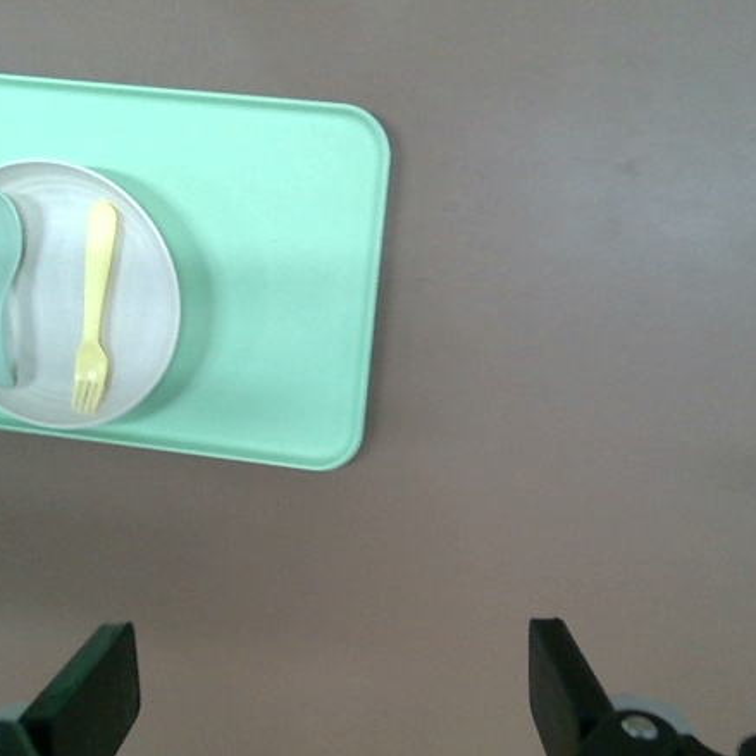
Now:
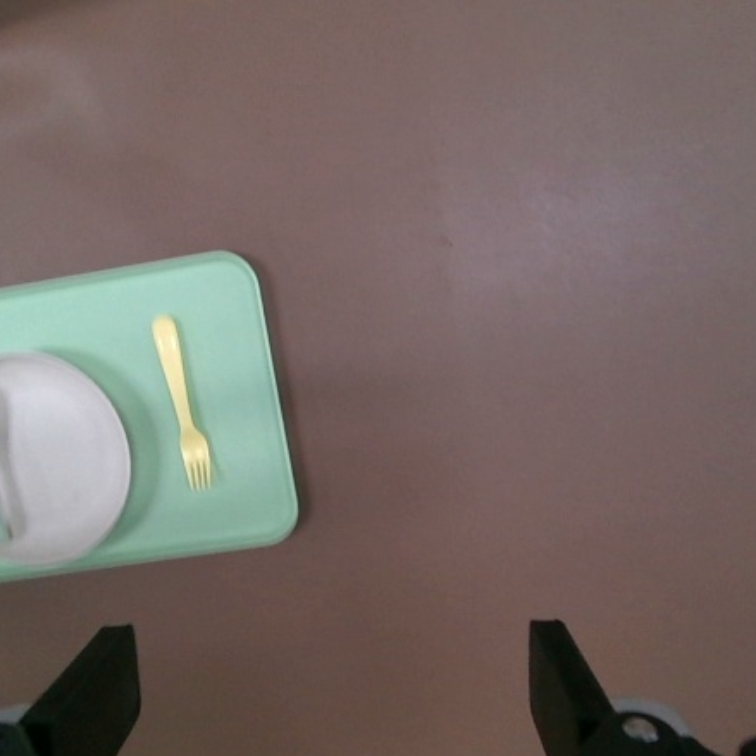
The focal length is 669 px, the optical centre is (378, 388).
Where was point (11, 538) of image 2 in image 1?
[14, 383]
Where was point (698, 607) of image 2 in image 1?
out of view
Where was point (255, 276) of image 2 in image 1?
[388, 148]
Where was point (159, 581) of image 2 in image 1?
[175, 476]
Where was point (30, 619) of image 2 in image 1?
[18, 478]
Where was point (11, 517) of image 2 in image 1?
[19, 359]
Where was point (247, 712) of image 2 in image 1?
[238, 640]
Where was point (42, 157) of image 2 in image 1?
out of view
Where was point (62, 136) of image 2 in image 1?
out of view
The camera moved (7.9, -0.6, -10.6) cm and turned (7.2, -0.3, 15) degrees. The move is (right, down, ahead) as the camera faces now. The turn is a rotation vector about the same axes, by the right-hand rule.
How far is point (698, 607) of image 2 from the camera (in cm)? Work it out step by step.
Match in image 1: out of view, so can't triangulate
Depth ≈ 60.3 cm
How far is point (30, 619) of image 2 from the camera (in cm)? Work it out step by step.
Match in image 1: (18, 478)
Lens distortion: small
Corrected for the turn = (18, 478) rotated by (-7.2, 0.3, -15) degrees = (58, 658)
Shift in y = 658 - 619 = 39 px
Pixels from centre = 658 - 388 = 270 px
Depth = (focal length × move down - pixels from centre × move ahead) / shift = (669 × (-0.6) - 270 × (-10.6)) / 39 = (-401.4 - (-2862)) / 39 = 2460.6 / 39 = 63.1 cm
